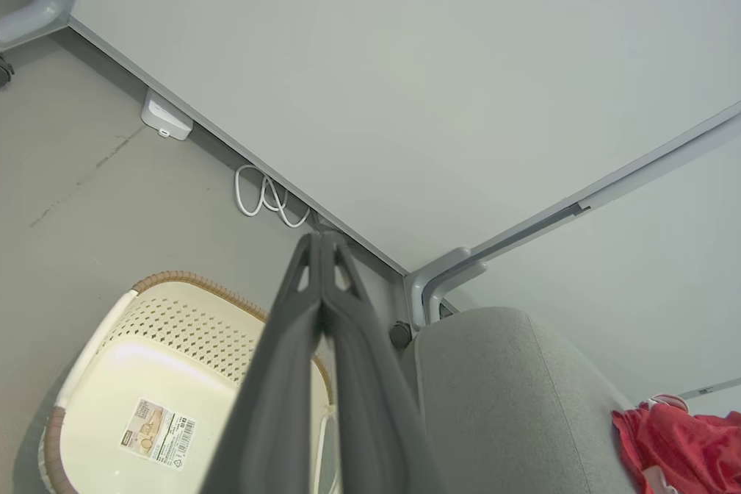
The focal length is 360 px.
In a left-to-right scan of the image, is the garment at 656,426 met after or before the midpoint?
after
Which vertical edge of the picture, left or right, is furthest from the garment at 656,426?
left
